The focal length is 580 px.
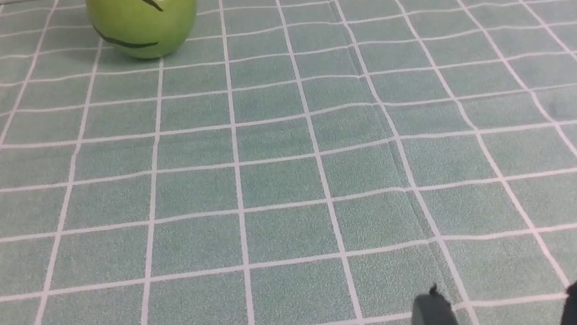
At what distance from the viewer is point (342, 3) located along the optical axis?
0.502m

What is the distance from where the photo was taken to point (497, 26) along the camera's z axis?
455 mm

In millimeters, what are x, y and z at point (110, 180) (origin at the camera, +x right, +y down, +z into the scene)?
(-105, 11, 343)

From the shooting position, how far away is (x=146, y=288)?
10.98 inches

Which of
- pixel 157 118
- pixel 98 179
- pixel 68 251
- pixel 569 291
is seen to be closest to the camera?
pixel 569 291

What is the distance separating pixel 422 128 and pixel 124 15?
0.213 meters

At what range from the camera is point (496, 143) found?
1.143 ft

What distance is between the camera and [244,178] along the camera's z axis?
0.337 metres

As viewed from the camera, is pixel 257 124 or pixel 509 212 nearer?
pixel 509 212

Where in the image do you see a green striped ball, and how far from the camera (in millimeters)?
(141, 6), 400 millimeters

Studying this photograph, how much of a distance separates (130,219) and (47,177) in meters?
0.069

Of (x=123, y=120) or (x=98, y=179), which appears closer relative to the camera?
(x=98, y=179)

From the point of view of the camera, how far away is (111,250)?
0.984 ft

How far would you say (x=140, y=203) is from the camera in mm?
326

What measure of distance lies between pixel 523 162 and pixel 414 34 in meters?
0.159

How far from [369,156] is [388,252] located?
0.247 feet

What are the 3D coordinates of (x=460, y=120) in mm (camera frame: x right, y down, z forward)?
(107, -26, 368)

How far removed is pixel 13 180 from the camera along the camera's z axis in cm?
34.7
